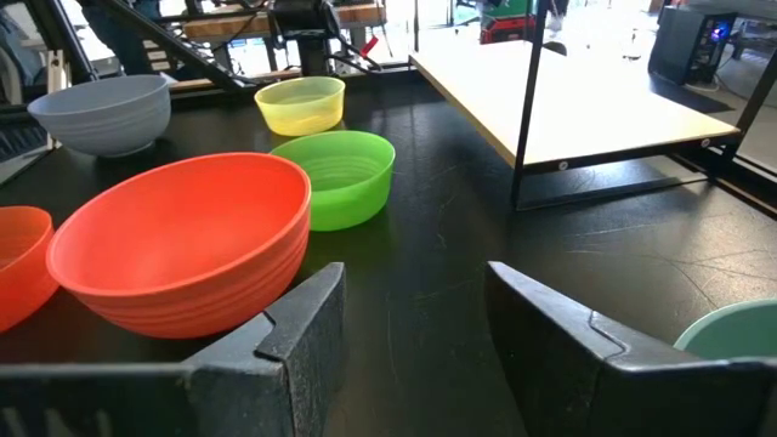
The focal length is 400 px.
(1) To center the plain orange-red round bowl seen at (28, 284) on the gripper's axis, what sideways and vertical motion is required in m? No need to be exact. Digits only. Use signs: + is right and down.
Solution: -0.26, 0.08
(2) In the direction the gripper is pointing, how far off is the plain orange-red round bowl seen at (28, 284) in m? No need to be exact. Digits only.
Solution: 0.14
